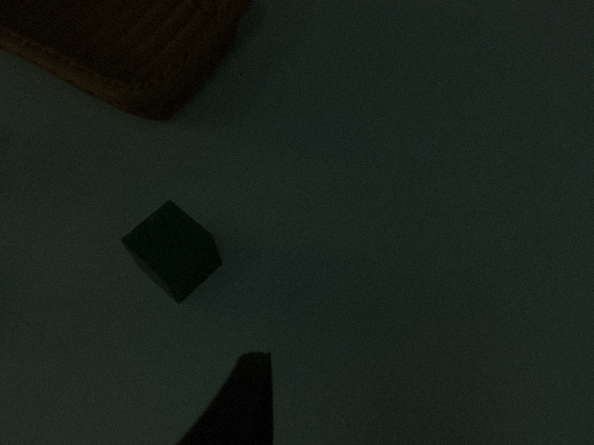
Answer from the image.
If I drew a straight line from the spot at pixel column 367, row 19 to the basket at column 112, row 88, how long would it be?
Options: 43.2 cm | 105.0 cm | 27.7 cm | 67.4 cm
27.7 cm
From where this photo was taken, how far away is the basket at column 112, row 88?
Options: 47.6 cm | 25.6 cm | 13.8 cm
47.6 cm
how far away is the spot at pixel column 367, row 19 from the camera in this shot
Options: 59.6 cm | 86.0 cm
59.6 cm
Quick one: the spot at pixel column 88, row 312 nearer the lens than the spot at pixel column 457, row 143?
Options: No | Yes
Yes
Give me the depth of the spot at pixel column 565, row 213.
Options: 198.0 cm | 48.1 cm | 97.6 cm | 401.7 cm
48.1 cm
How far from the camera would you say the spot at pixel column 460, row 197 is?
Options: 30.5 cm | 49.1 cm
49.1 cm
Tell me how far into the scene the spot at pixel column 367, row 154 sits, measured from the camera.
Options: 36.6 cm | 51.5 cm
51.5 cm
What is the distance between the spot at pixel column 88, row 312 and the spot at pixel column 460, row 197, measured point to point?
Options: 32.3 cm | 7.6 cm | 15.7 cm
32.3 cm
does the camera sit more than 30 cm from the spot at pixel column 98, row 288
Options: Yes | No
Yes
